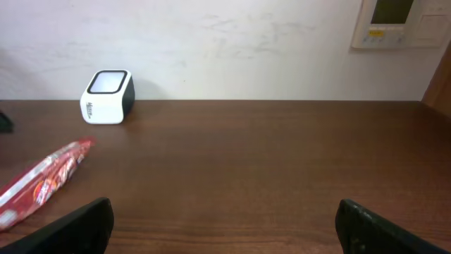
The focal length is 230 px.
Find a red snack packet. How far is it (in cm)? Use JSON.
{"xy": [27, 191], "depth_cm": 29.4}
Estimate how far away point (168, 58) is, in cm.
57.9
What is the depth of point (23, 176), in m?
0.30
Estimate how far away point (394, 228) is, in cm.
6.8
